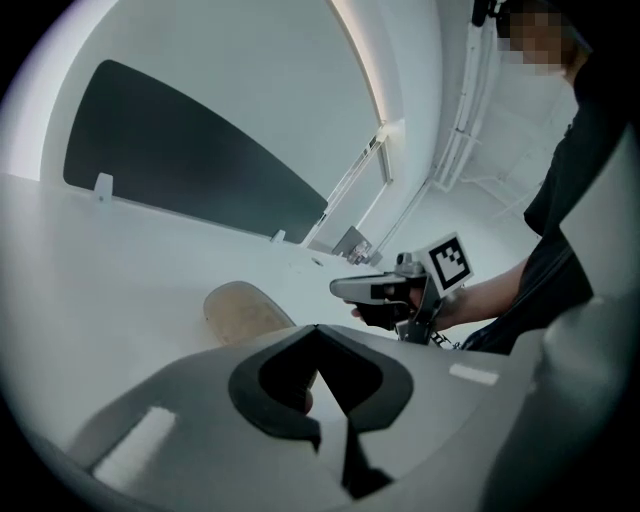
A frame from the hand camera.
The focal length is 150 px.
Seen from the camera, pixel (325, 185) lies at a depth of 882 millimetres.
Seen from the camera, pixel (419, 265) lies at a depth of 179 millimetres.
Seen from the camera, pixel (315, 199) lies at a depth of 588 millimetres.
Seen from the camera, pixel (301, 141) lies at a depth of 583 millimetres.
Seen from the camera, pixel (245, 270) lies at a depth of 329 millimetres.
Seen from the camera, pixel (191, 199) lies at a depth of 294 millimetres.
